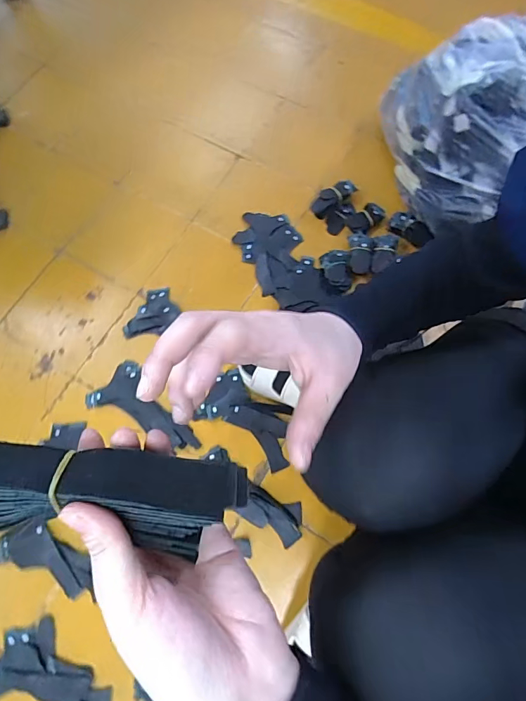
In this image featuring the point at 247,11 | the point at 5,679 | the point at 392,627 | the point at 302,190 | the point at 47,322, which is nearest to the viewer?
the point at 392,627

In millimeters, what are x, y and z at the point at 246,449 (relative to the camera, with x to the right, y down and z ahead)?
(-29, 172, 744)

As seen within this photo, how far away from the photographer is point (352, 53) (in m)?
1.015

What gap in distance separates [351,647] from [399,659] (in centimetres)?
2.7

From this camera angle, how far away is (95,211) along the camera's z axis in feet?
2.981

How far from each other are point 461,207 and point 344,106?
45.6cm

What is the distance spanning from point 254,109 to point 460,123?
19.53 inches

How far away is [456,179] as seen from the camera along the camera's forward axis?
738 mm

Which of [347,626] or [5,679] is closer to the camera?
[347,626]

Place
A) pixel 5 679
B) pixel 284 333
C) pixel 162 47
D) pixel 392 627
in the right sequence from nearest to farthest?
1. pixel 284 333
2. pixel 392 627
3. pixel 5 679
4. pixel 162 47

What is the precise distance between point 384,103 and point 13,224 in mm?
810

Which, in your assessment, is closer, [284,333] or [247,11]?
[284,333]

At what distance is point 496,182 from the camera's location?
703mm

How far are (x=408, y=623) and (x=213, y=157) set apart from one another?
3.028 feet

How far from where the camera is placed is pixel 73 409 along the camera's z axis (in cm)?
77.3

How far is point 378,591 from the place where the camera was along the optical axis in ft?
0.888

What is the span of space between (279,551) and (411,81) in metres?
0.911

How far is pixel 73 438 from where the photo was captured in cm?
74.9

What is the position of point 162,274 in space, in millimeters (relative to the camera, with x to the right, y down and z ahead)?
(-210, -161, 867)

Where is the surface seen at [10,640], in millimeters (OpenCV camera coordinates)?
(-388, 444, 667)

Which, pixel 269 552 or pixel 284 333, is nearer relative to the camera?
pixel 284 333

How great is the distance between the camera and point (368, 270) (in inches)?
32.12

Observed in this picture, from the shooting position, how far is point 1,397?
0.778 metres
